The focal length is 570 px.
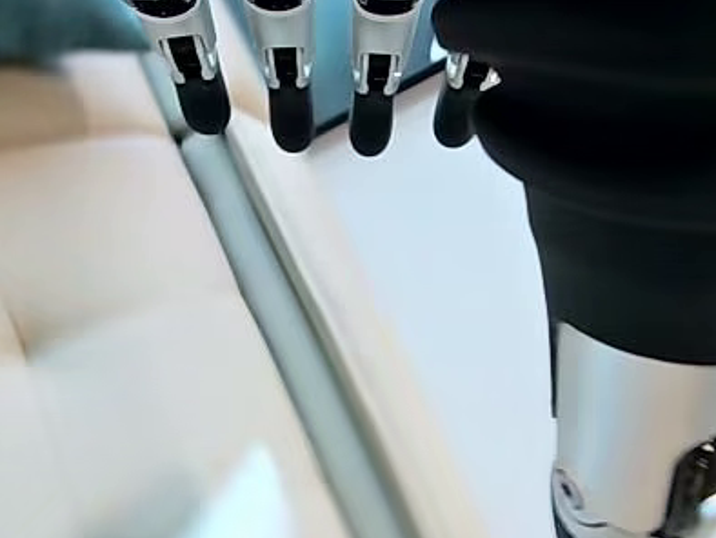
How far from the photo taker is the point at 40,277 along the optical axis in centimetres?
48.2

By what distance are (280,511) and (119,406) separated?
0.529 ft

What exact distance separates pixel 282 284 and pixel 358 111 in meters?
0.420

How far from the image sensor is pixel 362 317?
0.598m

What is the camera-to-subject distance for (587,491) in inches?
3.00

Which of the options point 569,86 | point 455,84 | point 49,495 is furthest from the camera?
point 49,495

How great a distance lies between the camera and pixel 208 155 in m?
0.644

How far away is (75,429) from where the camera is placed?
1.447ft

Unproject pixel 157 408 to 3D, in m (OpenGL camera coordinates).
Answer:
(-0.170, -0.117, -0.471)

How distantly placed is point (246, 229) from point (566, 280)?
57.1 cm

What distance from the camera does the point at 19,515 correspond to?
40.3 cm

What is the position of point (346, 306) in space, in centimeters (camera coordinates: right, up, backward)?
(-1.3, -3.9, -58.9)

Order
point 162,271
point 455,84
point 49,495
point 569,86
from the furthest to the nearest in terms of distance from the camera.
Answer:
point 162,271
point 49,495
point 455,84
point 569,86

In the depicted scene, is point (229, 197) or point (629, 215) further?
point (229, 197)

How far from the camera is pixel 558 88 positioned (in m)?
0.055

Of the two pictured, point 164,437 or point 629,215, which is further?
point 164,437

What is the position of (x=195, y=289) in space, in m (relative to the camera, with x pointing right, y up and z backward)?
(-0.160, -0.021, -0.546)

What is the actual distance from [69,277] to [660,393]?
1.696 feet

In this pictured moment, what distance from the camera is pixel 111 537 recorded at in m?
0.418

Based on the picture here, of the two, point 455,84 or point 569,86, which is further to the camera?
point 455,84

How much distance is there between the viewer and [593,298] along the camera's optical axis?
0.062 m

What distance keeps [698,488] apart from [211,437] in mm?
458

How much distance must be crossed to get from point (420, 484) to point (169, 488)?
0.730ft
